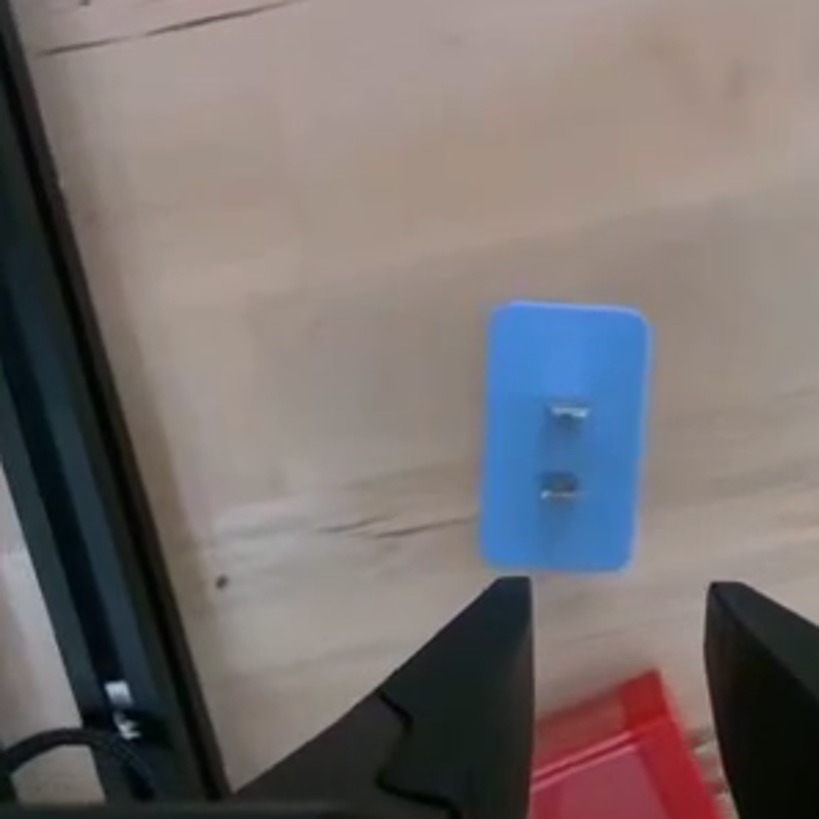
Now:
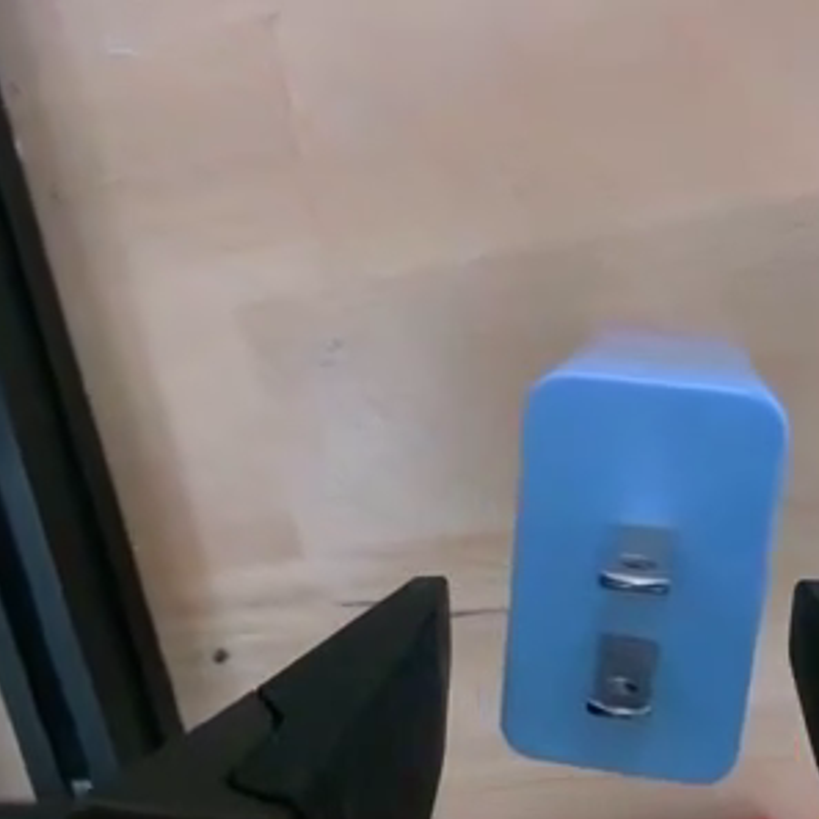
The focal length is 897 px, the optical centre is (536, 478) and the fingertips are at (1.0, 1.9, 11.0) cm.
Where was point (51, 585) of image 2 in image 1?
[100, 533]
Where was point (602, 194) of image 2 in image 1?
[506, 212]
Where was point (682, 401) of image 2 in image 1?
[585, 317]
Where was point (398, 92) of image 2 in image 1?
[360, 143]
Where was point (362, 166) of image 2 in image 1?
[333, 195]
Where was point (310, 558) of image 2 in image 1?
[294, 495]
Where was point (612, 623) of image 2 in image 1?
[548, 463]
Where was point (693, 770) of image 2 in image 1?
[603, 558]
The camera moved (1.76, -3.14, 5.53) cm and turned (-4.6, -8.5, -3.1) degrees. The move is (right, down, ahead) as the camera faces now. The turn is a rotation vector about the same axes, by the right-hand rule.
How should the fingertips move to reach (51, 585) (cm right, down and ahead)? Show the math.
Match in image 1: (100, 533)
Lens distortion: small
Corrected for the turn = (100, 533) rotated by (4.6, 8.5, 3.1) degrees = (254, 441)
Shift in x = 254 - 51 = 203 px
Pixels from centre = 254 - 536 = -282 px
Depth = (focal length * move right - pixels from centre * move ahead) / shift = (897 * 1.76 - (-282) * 5.53) / 203 = (1578.72 - (-1559.46)) / 203 = 3138.18 / 203 = 15.5 cm
Right of the camera = (x - centre x) * depth / focal length = (51 - 536) * 15.5 / 897 = -8.4 cm
Down from the camera = (y - centre y) * depth / focal length = (585 - 478) * 15.5 / 897 = 1.8 cm
Offset = (right, down, depth) - fingertips = (-8.4, 1.8, 15.5) - (1.0, 1.9, 11.0) = (-9.4, -0.1, 4.5) cm
Between the fingers? no
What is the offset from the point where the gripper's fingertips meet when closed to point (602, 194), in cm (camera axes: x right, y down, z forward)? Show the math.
Match in image 1: (506, 212)
Lens distortion: small
Corrected for the turn = (506, 212) rotated by (4.6, 8.5, 3.1) degrees = (658, 132)
Shift in y = 132 - 194 = -62 px
Pixels from centre = 132 - 478 = -346 px
Depth = (focal length * move down - pixels from centre * move ahead) / shift = (897 * (-3.14) - (-346) * 5.53) / (-62) = (-2816.58 - (-1913.38)) / (-62) = -903.2 / (-62) = 14.6 cm
Right of the camera = (x - centre x) * depth / focal length = (602 - 536) * 14.6 / 897 = 1.1 cm
Down from the camera = (y - centre y) * depth / focal length = (194 - 478) * 14.6 / 897 = -4.6 cm
Offset = (right, down, depth) - fingertips = (1.1, -4.6, 14.6) - (1.0, 1.9, 11.0) = (0.1, -6.5, 3.6) cm
Between the fingers? no
